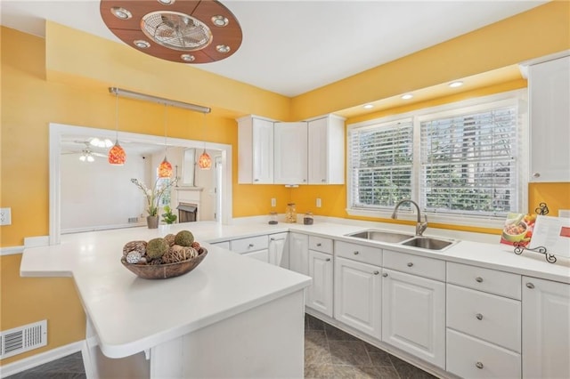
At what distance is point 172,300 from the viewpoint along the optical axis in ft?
3.46

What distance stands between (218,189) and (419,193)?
2.52 metres

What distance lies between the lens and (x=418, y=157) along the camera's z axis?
268 cm

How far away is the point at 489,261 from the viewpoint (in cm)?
171

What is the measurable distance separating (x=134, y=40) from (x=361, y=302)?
2.49 metres

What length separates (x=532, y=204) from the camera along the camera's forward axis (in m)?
2.02

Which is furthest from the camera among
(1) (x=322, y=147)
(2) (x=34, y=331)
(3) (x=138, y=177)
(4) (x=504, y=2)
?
(3) (x=138, y=177)

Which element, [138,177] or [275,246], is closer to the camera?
[275,246]

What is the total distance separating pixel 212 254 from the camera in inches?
69.7

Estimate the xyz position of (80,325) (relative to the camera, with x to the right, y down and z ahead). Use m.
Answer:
(-1.81, 1.20, 2.31)

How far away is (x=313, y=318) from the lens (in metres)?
2.83

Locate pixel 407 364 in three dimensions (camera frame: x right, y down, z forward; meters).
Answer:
(0.99, 1.41, 2.11)

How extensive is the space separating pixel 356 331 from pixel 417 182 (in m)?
1.58

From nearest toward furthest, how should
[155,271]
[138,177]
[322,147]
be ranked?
[155,271]
[322,147]
[138,177]

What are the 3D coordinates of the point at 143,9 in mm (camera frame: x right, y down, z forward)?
(-550, -703, 1021)

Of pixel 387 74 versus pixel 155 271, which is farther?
pixel 387 74

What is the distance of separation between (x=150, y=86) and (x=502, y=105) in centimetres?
304

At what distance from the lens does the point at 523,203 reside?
205 centimetres

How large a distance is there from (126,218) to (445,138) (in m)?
6.44

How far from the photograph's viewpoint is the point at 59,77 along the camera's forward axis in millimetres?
2096

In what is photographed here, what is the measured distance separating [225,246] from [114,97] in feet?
5.86

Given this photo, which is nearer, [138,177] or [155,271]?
[155,271]

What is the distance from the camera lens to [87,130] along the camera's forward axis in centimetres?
236
